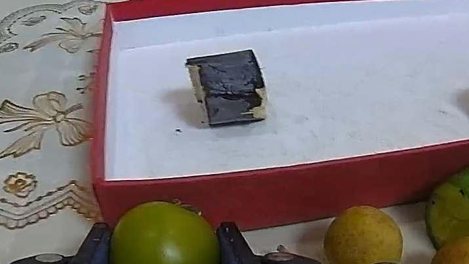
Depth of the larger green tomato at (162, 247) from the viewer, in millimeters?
127
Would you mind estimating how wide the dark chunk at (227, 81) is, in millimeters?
33
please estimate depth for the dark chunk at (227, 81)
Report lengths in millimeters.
227
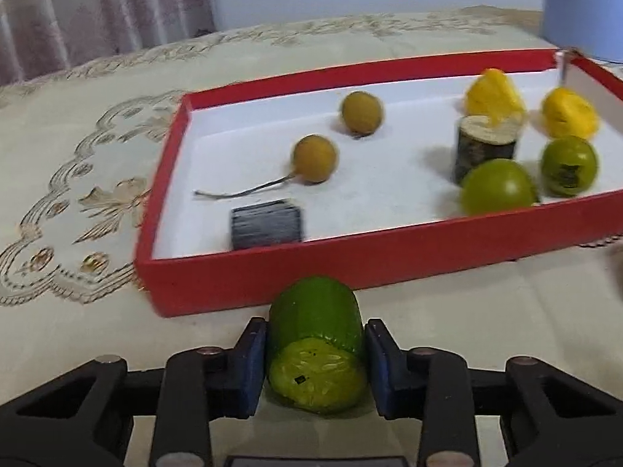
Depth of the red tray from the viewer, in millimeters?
179
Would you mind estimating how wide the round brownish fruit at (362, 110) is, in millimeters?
28
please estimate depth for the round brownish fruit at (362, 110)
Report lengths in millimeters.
286
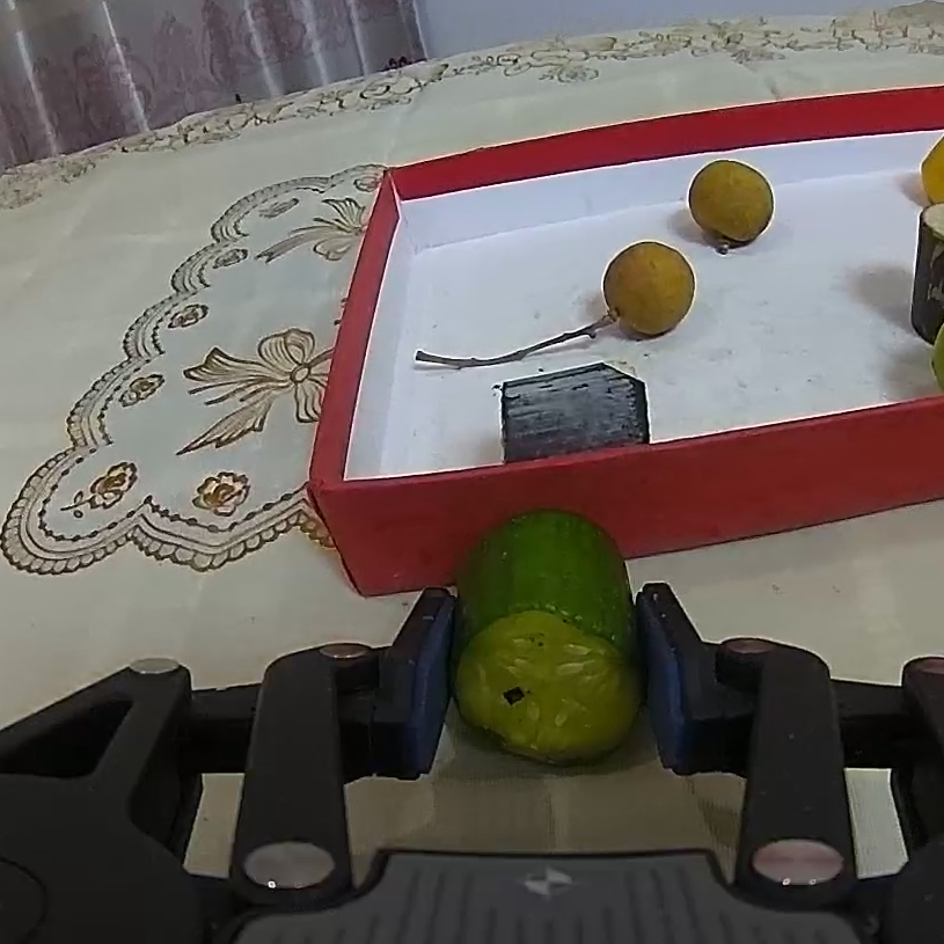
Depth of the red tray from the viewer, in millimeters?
173
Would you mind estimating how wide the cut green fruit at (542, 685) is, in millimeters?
28
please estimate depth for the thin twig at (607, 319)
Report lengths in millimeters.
250
